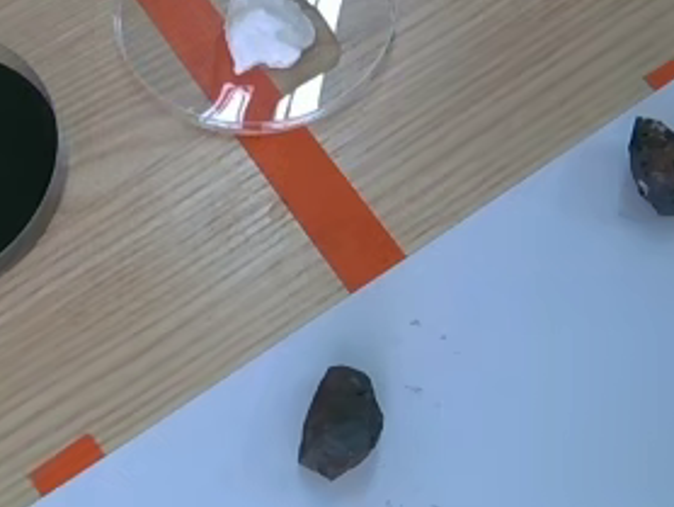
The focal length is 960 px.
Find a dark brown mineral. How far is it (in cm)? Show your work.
Location: (343, 428)
Edges: (319, 471), (367, 376)
Size in pixels = √((367 - 319)² + (471 - 376)²) = 106 px
Real size ≈ 2.7 cm
Distance from the camera = focal length × real size / size in pixels = 960 × 2.7 / 106 = 24.5 cm
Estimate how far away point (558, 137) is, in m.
0.287
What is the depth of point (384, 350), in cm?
26.3
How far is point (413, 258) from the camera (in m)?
0.273
